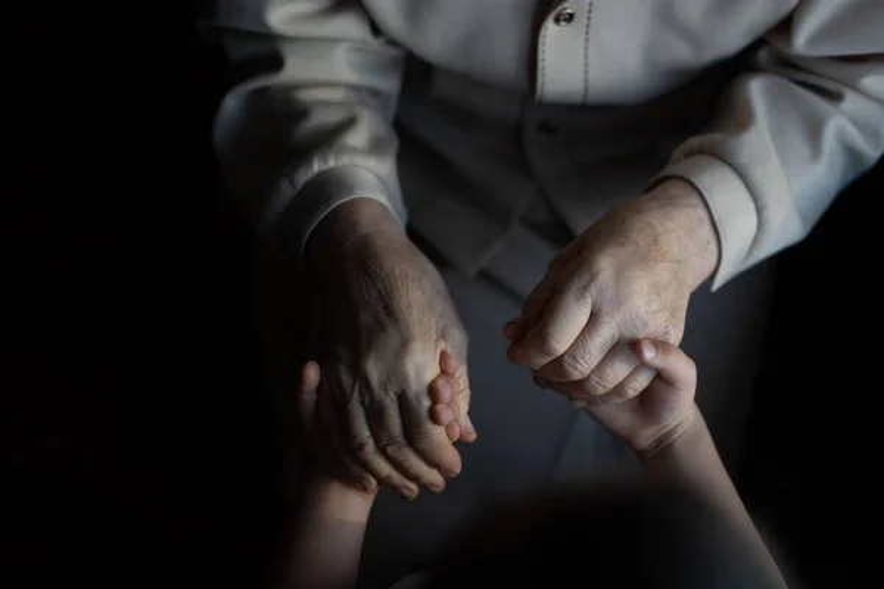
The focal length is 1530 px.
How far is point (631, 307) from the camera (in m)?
0.886
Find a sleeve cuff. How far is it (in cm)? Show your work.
Position in the image: (721, 208)
Endpoints: (699, 153), (743, 267)
Size in the image = sqrt((743 - 699)^2 + (267 - 153)^2) = 122 px
Actual size: about 7.5 cm
Depth = focal length * actual size / size in the image = 1530 * 7.5 / 122 = 94.1 cm
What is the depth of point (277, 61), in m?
1.034
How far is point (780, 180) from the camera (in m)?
0.950
